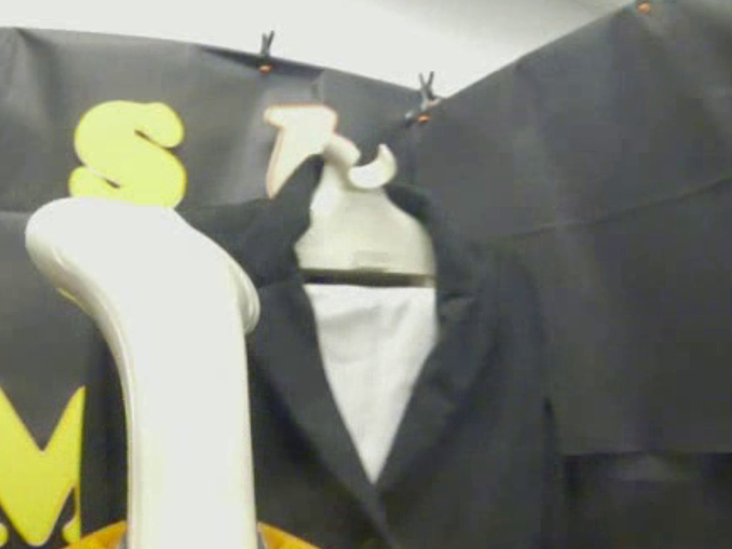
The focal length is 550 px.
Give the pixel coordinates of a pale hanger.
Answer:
(356,231)

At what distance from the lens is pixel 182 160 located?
2.841 ft

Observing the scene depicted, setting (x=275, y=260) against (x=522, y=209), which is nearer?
(x=275, y=260)

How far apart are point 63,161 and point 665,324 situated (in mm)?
916

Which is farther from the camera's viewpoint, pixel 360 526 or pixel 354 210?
pixel 354 210

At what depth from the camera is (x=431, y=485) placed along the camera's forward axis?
1.277ft

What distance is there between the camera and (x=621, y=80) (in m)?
0.738

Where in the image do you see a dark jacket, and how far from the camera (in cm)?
[458, 453], 40.9 cm

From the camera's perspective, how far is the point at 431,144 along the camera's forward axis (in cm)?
112.3

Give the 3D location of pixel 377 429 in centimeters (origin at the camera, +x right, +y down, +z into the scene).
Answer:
(1.2, 12.8, 38.8)

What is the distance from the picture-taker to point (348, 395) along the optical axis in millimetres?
386

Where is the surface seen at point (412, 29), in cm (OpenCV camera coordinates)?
(17.0, -73.7, 131.7)

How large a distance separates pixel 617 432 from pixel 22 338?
855mm

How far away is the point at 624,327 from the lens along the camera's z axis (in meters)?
0.709

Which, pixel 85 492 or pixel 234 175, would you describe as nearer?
pixel 85 492

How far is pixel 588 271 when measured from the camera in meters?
0.774

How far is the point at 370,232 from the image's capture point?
0.457 m

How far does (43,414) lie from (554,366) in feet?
2.492

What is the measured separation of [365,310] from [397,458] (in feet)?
0.419

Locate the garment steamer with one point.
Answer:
(177, 436)
